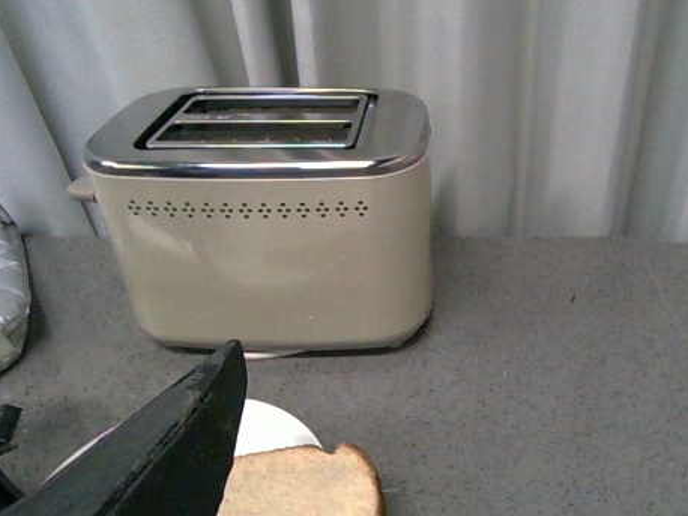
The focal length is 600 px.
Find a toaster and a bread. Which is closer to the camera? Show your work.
Toaster: at (265, 208), depth ≈ 41.2 cm
Bread: at (301, 512), depth ≈ 34.5 cm
Comparison: 34.5 < 41.2
Closer to the camera: bread
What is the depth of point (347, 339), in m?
0.480
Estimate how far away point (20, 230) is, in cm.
65.6
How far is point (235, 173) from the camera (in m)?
0.399
